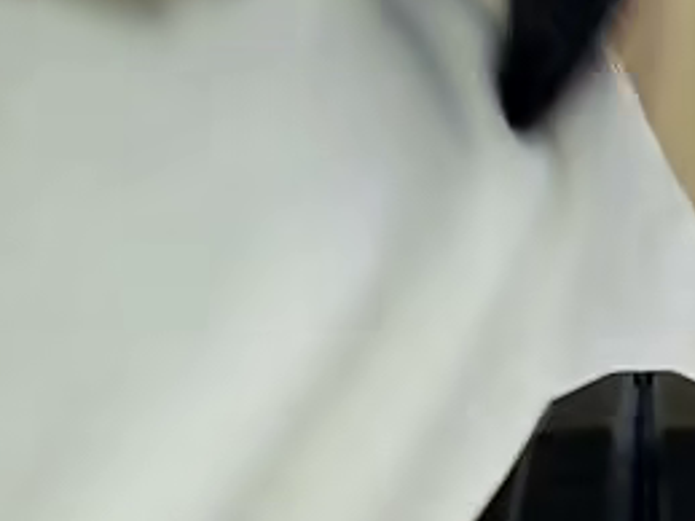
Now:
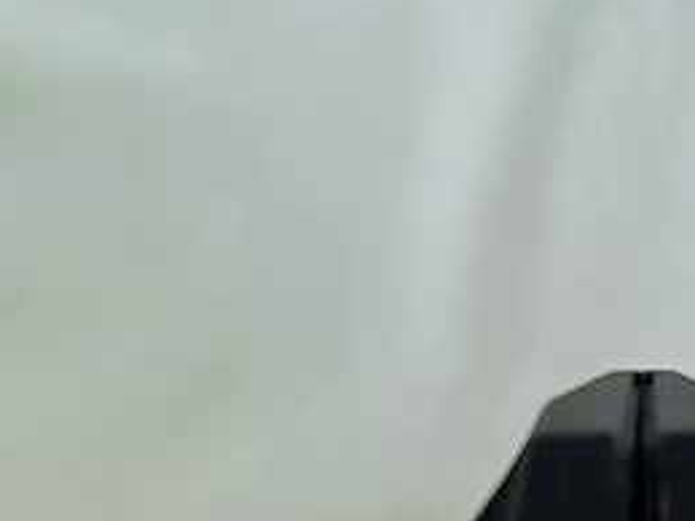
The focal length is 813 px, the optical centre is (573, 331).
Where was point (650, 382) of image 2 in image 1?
on the gripper
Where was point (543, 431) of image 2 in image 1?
on the gripper
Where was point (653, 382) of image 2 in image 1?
on the gripper
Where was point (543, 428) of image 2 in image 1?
on the gripper
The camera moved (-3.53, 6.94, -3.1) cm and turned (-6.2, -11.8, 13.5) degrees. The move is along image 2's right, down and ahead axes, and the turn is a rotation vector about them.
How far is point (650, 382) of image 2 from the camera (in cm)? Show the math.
Same point in image 1: it moves with the camera, so can't triangulate
Depth by eye ~ 8.7 cm
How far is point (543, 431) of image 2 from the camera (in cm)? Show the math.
Same point in image 1: it moves with the camera, so can't triangulate
Depth by eye ~ 7.6 cm
